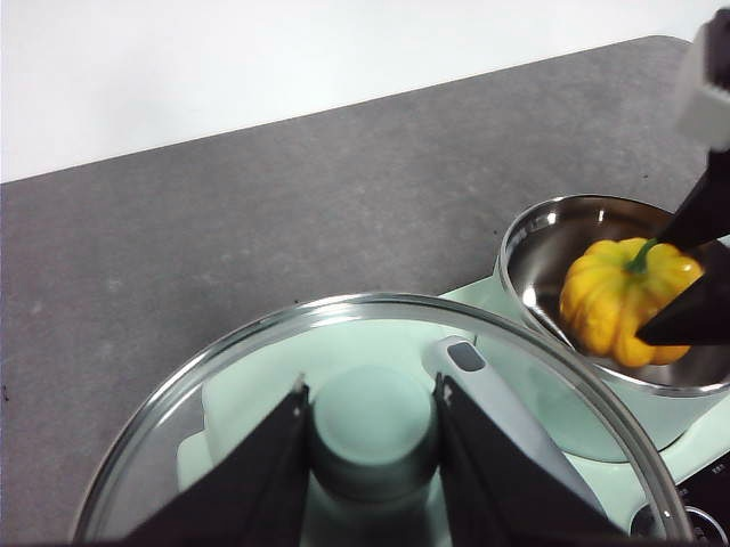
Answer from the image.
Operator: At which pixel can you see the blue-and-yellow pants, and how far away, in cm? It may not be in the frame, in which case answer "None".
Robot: None
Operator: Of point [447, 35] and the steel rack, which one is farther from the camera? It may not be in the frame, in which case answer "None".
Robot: None
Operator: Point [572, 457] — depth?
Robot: 30.5 centimetres
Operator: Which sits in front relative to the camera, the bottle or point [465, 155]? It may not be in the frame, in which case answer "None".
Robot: None
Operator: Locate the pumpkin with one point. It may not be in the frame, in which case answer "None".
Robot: [622, 296]
